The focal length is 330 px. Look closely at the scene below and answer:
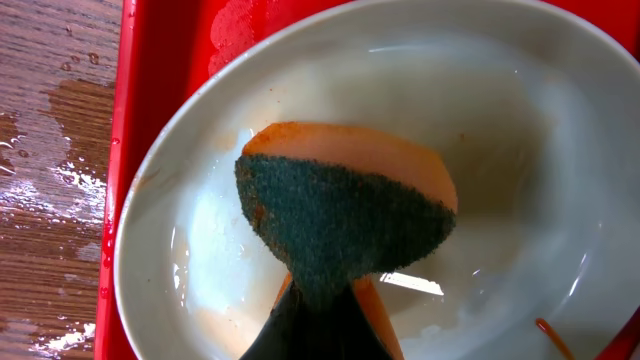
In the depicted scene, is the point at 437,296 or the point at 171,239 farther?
the point at 437,296

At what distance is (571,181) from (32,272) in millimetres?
200

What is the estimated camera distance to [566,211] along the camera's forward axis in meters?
0.12

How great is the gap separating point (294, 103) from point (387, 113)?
30 millimetres

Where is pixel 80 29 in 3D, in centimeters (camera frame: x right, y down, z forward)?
(-6.6, -4.2, 8.9)

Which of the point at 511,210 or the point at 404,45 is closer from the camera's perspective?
the point at 404,45

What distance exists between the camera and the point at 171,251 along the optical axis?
0.363ft

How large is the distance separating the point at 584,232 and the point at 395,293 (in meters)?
0.08

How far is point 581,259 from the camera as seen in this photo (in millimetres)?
130

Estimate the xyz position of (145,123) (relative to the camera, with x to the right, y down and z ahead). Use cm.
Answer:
(-5.0, -1.6, 9.2)

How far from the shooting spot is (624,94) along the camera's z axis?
9.8 cm

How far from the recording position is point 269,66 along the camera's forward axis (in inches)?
3.55

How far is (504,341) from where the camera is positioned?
0.471 ft

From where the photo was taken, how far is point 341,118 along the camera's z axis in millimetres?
102

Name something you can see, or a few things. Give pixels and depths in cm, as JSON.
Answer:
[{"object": "wooden table", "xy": [50, 150], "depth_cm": 10.1}, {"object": "red tray", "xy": [160, 60], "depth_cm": 8.8}, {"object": "orange sponge", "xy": [345, 216], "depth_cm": 7.1}]

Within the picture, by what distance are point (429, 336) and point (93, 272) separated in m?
0.14

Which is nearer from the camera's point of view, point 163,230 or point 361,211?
point 361,211

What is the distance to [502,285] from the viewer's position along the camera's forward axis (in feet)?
0.44
